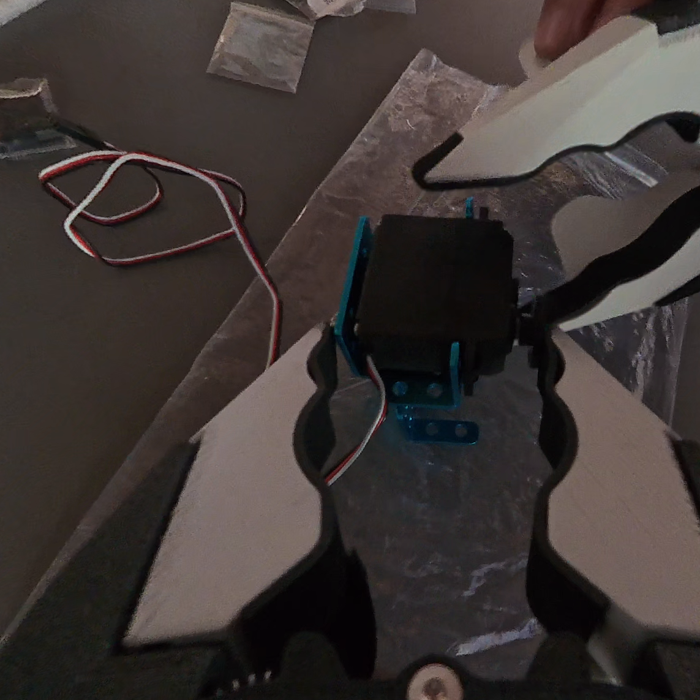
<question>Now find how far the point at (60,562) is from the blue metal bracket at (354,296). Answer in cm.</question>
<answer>11.0</answer>
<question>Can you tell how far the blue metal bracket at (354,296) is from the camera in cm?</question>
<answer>13.9</answer>
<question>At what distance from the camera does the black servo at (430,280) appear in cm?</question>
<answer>12.9</answer>
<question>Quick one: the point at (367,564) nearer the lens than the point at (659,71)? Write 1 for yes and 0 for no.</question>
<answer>0</answer>
